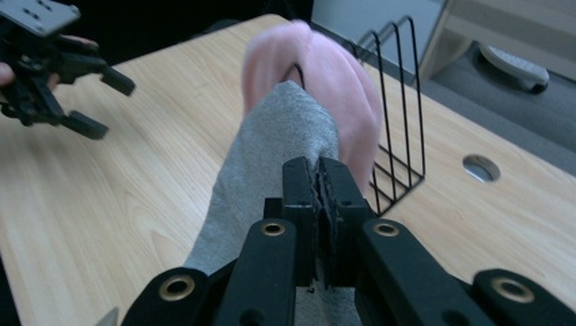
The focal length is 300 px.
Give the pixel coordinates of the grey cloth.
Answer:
(272, 156)

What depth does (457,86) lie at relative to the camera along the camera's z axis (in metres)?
1.551

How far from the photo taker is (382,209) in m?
0.357

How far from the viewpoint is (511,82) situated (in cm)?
159.2

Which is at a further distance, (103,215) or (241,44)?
(241,44)

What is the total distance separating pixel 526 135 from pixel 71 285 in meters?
1.670

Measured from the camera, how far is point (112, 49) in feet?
4.318

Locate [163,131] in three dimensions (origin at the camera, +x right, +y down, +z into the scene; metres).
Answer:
(-0.180, -0.046, 0.429)

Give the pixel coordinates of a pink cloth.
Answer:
(340,75)

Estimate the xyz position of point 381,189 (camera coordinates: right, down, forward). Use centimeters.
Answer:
(11.9, 3.4, 37.6)

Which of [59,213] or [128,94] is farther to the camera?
[128,94]

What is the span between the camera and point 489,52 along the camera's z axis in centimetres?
159.4

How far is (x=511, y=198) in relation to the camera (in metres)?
0.376

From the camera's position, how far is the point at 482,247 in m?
0.330

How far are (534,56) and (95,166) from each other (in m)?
1.456

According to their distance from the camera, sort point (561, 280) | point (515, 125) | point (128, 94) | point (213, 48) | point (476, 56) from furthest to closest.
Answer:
1. point (476, 56)
2. point (515, 125)
3. point (213, 48)
4. point (128, 94)
5. point (561, 280)

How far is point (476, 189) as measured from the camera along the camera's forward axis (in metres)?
0.383

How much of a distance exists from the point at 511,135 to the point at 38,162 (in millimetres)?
1632

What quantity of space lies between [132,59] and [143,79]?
108.5 cm
